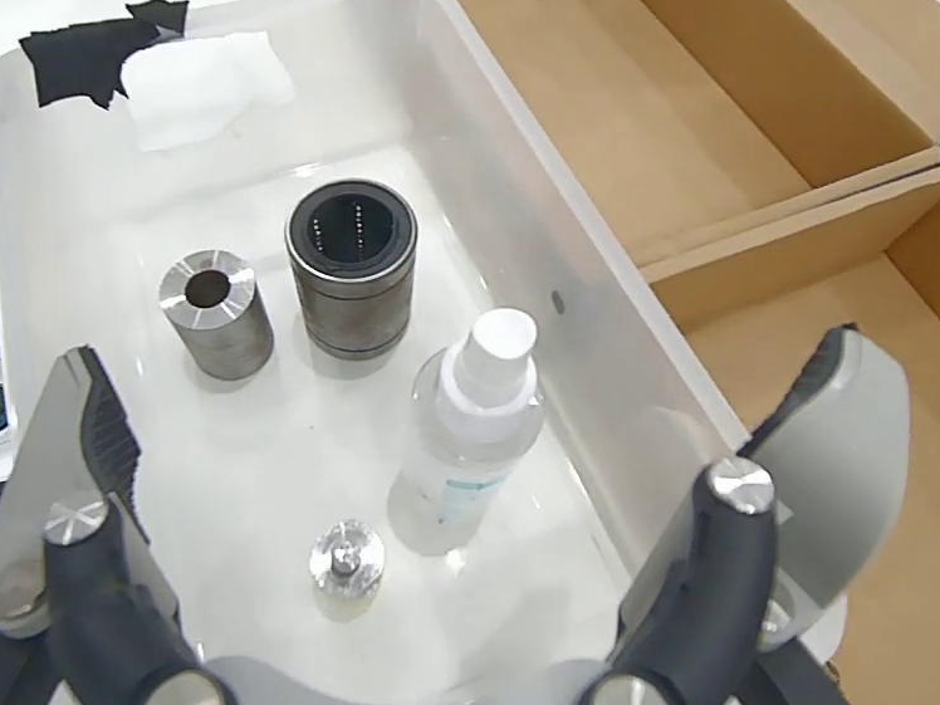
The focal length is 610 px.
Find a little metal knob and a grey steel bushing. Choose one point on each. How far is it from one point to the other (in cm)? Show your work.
Little metal knob: pixel (346, 558), depth ≈ 22.2 cm
Grey steel bushing: pixel (216, 306), depth ≈ 23.9 cm
Offset across the image ≈ 10.8 cm
Depth offset = 23.9 - 22.2 = 1.7 cm
Distance = √(offset across the image² + depth offset²) = √(10.8² + 1.7²) = 10.9 cm
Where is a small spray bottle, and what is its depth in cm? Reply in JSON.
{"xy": [474, 424], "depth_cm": 15.9}
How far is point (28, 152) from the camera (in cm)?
23.8
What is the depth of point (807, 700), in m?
0.076
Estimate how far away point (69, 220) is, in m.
0.303
